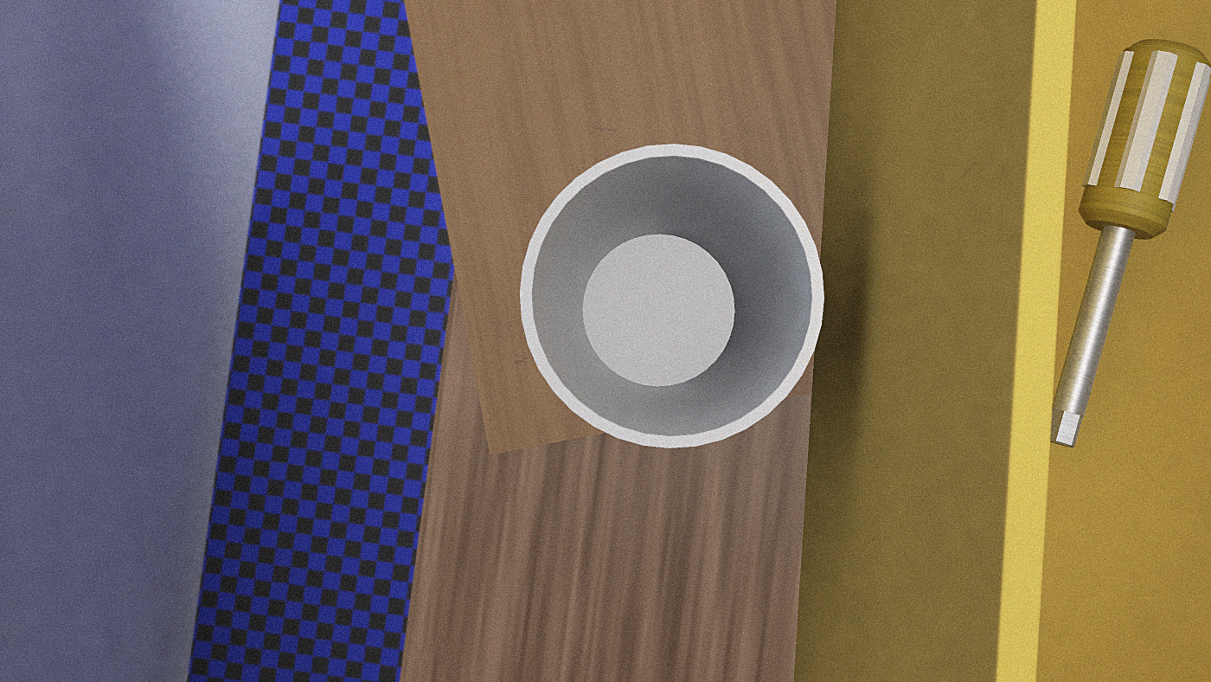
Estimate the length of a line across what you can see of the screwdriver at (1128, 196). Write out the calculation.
True size ≈ 12.5 cm
Opposite edges: (1058, 444), (1172, 41)
Apparent size = √((1172 − 1058)² + (444 − 41)²) = 419 px
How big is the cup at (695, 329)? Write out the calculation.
True size ≈ 7.7 cm
Opposite edges: (588, 169), (756, 421)
Apparent size = √((756 − 588)² + (421 − 169)²) = 303 px
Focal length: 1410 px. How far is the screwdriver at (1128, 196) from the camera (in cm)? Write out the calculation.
Depth = focal length × true size ÷ apparent size = 1410 × 12.5 ÷ 419 = 42.1 cm
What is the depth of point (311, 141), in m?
1.227
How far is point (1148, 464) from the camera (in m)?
0.444
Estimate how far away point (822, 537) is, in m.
0.408
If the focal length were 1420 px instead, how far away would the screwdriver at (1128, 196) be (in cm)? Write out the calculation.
Depth = focal length × true size ÷ apparent size = 1420 × 12.5 ÷ 419 = 42.4 cm
